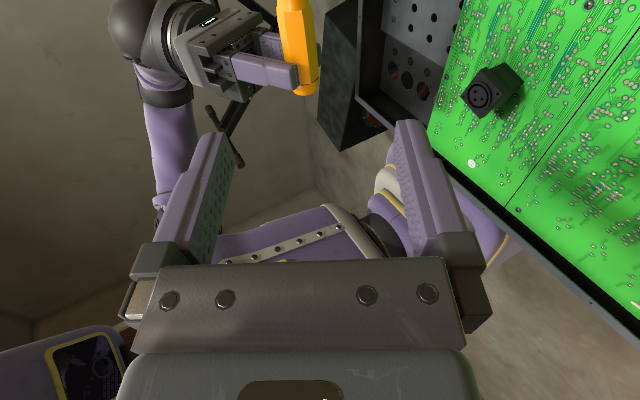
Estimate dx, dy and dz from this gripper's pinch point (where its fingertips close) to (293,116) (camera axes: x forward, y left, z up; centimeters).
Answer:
(221.2, 20.2, 62.3)

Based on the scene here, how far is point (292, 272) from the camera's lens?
0.070m

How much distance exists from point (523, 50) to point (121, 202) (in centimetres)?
241.1

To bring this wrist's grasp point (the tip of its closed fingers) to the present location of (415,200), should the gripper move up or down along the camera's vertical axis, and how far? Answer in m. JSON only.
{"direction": "down", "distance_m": 0.025}

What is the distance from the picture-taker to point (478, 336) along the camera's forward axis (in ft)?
5.242

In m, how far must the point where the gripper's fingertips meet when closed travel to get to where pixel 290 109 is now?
2.264

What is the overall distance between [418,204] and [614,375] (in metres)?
1.385

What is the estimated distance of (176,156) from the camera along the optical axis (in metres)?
0.482

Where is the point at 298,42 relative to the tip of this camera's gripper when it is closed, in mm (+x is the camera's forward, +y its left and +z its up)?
(81, 11, 84)

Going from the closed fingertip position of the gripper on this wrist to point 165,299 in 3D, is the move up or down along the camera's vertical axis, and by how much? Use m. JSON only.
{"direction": "down", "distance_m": 0.048}

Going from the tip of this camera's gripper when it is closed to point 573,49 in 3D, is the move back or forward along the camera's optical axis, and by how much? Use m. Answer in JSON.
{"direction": "forward", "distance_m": 0.063}

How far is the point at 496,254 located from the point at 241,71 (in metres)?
0.463

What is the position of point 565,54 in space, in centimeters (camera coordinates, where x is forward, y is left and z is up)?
(19.6, -16.0, 9.5)

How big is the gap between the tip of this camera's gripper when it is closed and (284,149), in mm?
2442

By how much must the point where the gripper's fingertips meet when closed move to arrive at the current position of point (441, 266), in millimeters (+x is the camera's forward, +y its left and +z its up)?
(-60, -31, -40)

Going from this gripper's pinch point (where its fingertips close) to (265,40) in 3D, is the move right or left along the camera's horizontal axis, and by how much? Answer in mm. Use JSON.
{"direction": "left", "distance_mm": 41}

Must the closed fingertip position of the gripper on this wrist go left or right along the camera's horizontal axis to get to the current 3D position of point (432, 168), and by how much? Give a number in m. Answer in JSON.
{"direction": "right", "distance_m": 0.041}

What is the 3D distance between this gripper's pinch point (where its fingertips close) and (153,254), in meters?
0.073

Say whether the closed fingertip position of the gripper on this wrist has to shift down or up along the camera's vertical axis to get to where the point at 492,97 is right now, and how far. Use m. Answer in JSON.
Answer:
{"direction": "up", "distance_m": 0.052}

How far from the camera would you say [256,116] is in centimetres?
217.3
